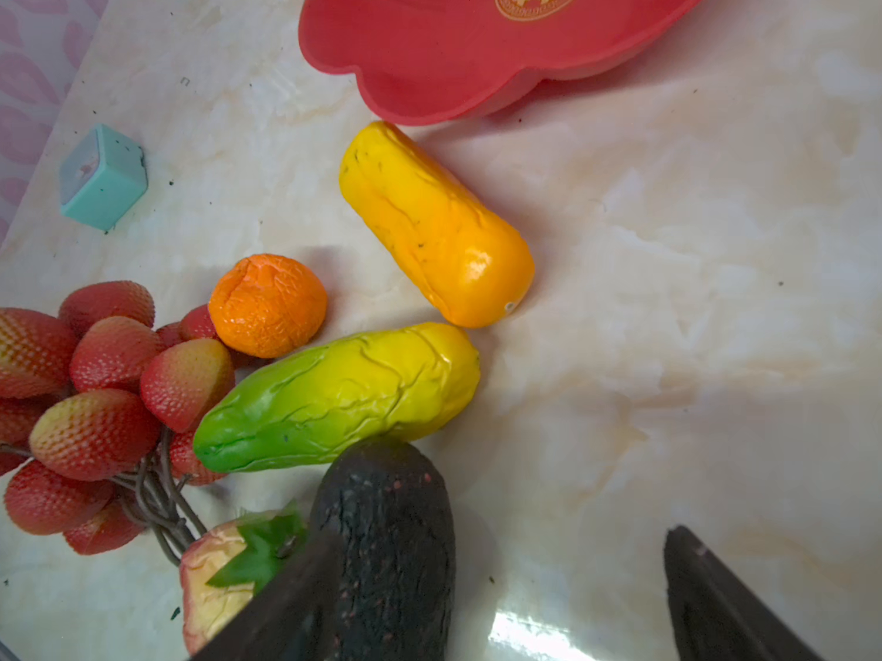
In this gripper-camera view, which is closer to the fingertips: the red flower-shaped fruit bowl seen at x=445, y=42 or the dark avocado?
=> The dark avocado.
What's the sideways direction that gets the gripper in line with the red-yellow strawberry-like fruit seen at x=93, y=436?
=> Left.
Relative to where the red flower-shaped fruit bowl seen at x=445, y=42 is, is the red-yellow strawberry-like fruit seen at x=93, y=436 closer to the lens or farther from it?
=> Closer.
